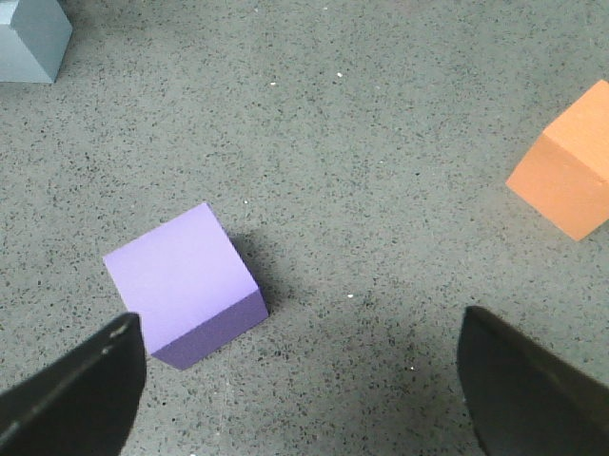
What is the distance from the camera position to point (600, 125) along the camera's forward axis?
10.80 inches

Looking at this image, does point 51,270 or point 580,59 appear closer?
point 51,270

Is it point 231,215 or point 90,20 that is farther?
point 90,20

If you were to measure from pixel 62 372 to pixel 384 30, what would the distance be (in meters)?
0.374

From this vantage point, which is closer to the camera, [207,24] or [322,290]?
[322,290]

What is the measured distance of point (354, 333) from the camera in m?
0.287

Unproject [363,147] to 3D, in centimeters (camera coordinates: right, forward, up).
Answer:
(4.5, 34.3, 5.1)

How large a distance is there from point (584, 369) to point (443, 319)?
0.083 meters

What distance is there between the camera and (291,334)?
0.287 m

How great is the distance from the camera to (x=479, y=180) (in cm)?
33.0

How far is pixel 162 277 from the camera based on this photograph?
0.794 feet

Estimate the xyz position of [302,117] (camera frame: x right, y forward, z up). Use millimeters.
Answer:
(0, 356, 76)

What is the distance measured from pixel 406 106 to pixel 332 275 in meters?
0.147

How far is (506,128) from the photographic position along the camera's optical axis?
34.8 centimetres

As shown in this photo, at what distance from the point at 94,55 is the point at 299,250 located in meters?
0.239

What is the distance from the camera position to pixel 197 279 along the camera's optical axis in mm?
241

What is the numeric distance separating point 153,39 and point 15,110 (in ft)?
0.395

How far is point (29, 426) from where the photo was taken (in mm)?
70

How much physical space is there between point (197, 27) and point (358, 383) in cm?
30.9

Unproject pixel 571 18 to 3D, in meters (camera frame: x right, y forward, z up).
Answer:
(0.225, 0.394, 0.166)

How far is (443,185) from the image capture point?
32.8 centimetres

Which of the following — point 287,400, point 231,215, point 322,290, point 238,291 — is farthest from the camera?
point 231,215

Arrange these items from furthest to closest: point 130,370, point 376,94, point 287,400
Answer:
point 376,94
point 287,400
point 130,370
